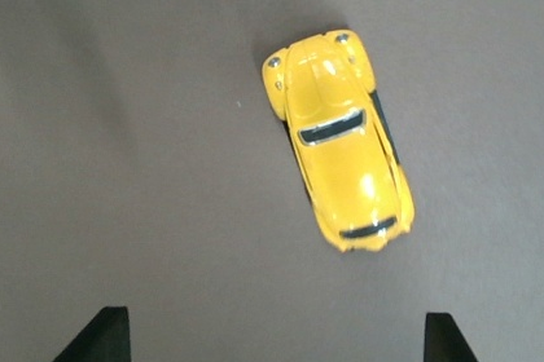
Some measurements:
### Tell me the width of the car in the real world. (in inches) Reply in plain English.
The real width of the car is roughly 1.6 inches.

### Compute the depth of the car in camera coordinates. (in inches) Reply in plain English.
The distance between the lens and the car is 8.2 inches.

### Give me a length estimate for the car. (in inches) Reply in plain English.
Along its longest axis, the car measures 3.9 inches.

